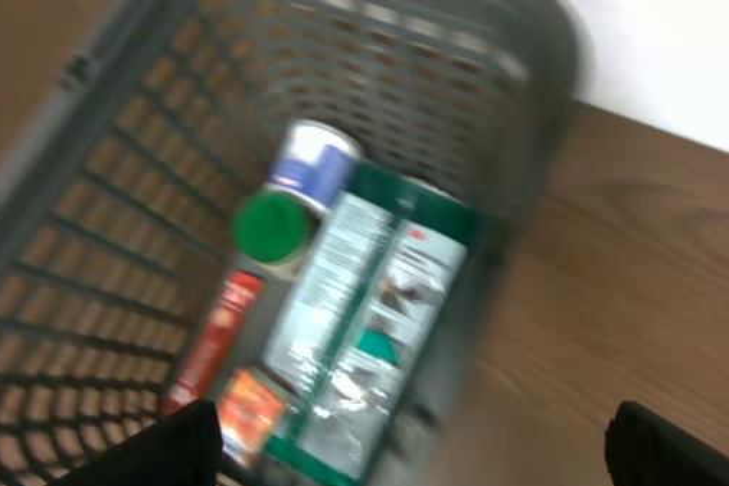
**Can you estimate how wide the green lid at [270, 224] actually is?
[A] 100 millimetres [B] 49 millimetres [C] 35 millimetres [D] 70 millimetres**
D

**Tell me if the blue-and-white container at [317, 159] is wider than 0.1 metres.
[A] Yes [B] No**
B

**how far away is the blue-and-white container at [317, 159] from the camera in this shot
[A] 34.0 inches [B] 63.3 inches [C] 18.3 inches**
C

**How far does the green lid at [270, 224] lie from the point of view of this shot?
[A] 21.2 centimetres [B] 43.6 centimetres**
B

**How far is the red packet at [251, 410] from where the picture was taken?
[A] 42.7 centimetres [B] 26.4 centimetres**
A

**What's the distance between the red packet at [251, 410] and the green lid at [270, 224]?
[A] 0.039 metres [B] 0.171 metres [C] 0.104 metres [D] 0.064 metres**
B

